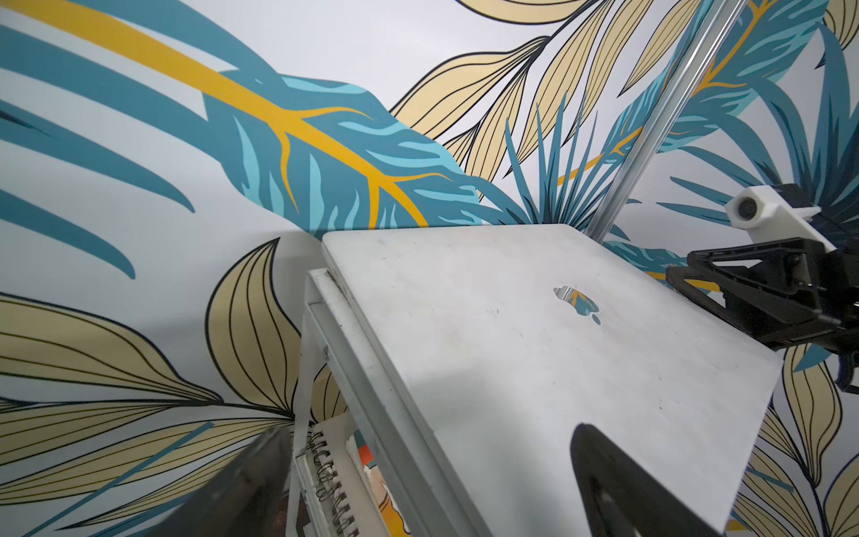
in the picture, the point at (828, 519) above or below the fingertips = below
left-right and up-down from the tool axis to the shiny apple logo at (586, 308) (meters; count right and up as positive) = (0.12, -0.04)
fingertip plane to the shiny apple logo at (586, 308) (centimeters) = 12
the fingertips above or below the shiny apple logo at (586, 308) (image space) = below
